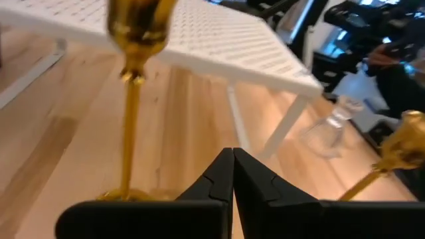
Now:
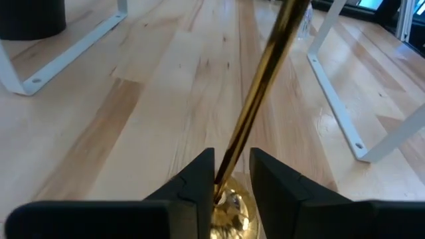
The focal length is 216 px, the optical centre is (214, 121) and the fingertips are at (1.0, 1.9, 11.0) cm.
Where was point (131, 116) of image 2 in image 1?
[66, 150]
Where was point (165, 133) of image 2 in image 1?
[95, 163]
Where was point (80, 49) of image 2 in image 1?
[18, 89]
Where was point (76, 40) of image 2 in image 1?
[14, 79]
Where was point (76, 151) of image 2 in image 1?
[15, 184]
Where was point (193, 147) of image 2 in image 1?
[118, 175]
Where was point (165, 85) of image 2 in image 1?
[98, 121]
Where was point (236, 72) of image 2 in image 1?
[162, 109]
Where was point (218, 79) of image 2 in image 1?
[145, 113]
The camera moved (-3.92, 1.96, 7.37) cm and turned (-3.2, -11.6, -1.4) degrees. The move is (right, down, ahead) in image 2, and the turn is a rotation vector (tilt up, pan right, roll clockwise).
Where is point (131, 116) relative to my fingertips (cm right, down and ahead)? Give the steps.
Match in image 1: (66, 150)
Lens distortion: small
With the camera's turn undone = (66, 150) rotated by (3.2, 11.6, 1.4) degrees = (123, 133)
Disparity in y = 133 - 116 = 17 px
Pixels from centre = 133 - 121 = 12 px
Depth = (focal length * move down - pixels from centre * move ahead) / disparity = (216 * 1.96 - 12 * 7.37) / 17 = (423.36 - 88.44) / 17 = 334.92 / 17 = 19.7 cm
Right of the camera = (x - centre x) * depth / focal length = (131 - 214) * 19.7 / 216 = -7.6 cm
Down from the camera = (y - centre y) * depth / focal length = (116 - 121) * 19.7 / 216 = -0.5 cm
From the fingertips = (right, down, depth) - fingertips = (-7.6, -0.5, 19.7) - (1.0, 1.9, 11.0) = (-8.6, -2.4, 8.7) cm
Between the fingers? no
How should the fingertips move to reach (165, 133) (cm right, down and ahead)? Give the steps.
Match in image 1: (95, 163)
Lens distortion: small
With the camera's turn undone = (95, 163) rotated by (3.2, 11.6, 1.4) degrees = (147, 145)
Disparity in x = 147 - 165 = -18 px
Pixels from centre = 147 - 214 = -67 px
Depth = (focal length * move right - pixels from centre * move ahead) / disparity = (216 * (-3.92) - (-67) * 7.37) / (-18) = (-846.72 - (-493.79)) / (-18) = -352.93 / (-18) = 19.6 cm
Right of the camera = (x - centre x) * depth / focal length = (165 - 214) * 19.6 / 216 = -4.4 cm
Down from the camera = (y - centre y) * depth / focal length = (133 - 121) * 19.6 / 216 = 1.1 cm
From the fingertips = (right, down, depth) - fingertips = (-4.4, 1.1, 19.6) - (1.0, 1.9, 11.0) = (-5.4, -0.8, 8.6) cm
Between the fingers? no
